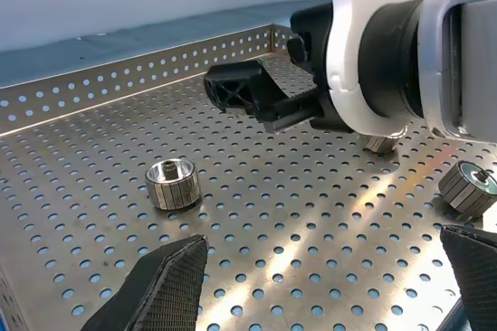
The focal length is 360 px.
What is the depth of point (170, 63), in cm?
44.1
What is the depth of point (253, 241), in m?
0.24
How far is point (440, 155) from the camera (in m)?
0.32
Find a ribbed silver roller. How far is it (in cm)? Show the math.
Position in the image: (172, 179)
Opposite edges: (148, 188), (198, 179)
Span in the image = √((198 − 148)² + (188 − 179)²) = 51 px
Physical span ≈ 3.5 cm
Depth = focal length × physical span / span in the image = 360 × 3.5 / 51 = 24.7 cm
